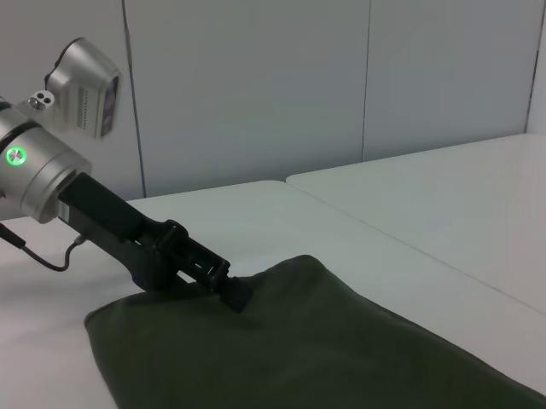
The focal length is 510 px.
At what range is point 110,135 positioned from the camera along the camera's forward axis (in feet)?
2.421

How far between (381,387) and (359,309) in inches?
3.86

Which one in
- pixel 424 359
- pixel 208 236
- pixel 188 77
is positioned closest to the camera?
pixel 424 359

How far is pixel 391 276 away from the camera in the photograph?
0.504 metres

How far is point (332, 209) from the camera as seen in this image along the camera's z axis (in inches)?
27.14

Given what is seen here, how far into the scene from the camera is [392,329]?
413 millimetres

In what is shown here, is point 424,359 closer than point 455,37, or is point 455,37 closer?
point 424,359

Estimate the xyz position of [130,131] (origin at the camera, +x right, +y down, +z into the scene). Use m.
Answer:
(-0.213, -0.107, 0.748)

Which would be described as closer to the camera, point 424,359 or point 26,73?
point 424,359

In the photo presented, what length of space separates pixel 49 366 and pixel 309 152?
59.6 centimetres

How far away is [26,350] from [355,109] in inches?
26.19

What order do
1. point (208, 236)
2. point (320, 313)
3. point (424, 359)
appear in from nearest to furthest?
1. point (424, 359)
2. point (320, 313)
3. point (208, 236)

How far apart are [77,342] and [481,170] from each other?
2.217ft

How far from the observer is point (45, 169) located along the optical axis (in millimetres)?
424

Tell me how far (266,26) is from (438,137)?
0.419 meters

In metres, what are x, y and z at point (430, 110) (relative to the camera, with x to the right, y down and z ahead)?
(0.286, -0.180, 0.978)

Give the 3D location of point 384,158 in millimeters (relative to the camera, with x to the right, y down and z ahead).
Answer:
(199, -90, 969)

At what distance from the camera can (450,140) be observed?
3.358ft

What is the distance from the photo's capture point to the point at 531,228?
609 mm

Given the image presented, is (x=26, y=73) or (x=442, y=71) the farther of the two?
(x=442, y=71)

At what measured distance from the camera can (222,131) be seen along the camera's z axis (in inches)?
31.89

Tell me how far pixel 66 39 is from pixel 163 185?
0.786 feet

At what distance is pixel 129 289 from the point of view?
1.603 feet
